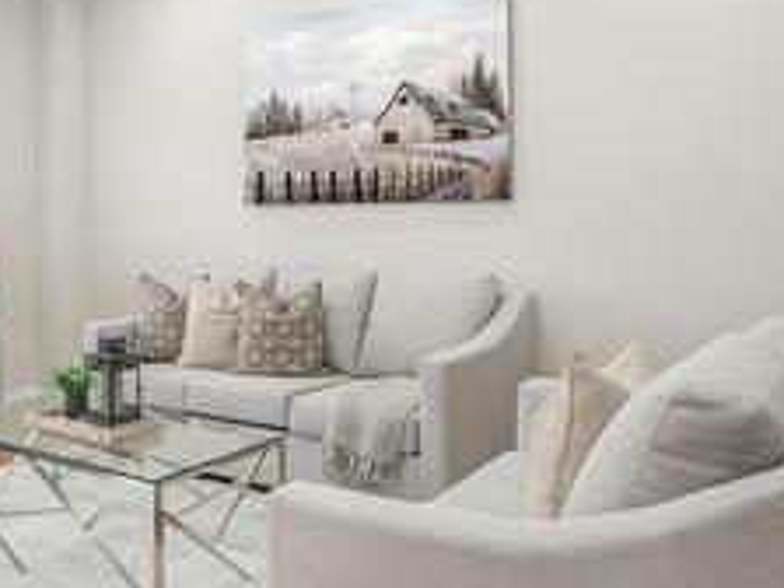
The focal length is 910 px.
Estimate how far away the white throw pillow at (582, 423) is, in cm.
177.7
